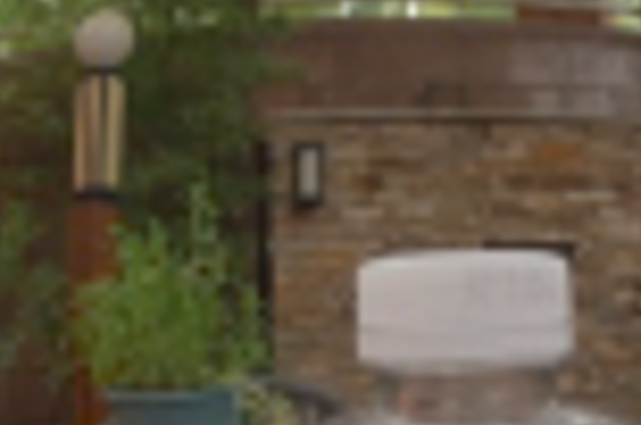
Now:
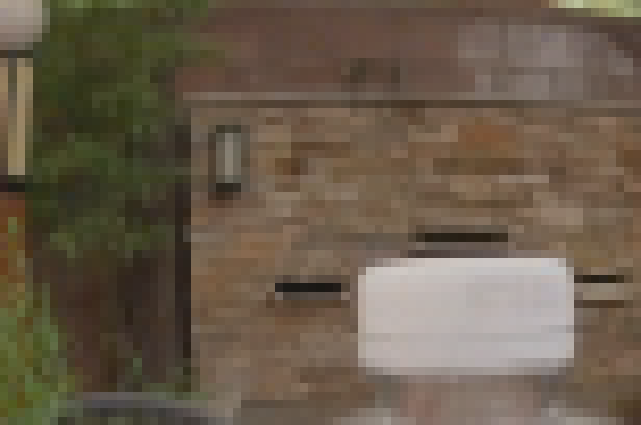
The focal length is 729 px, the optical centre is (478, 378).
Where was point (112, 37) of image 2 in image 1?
[195, 56]
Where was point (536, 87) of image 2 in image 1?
[599, 105]
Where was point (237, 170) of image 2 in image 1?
[316, 186]
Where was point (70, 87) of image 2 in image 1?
[155, 104]
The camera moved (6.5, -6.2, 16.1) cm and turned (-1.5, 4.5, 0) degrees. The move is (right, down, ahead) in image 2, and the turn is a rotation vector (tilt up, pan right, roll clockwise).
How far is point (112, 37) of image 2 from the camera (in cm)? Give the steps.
Same point in image 1: (195, 56)
Lens distortion: too large to triangulate
Estimated depth ≈ 238.3 cm
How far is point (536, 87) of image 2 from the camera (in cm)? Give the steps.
Same point in image 1: (599, 105)
Lens distortion: too large to triangulate
Estimated depth ≈ 350.9 cm
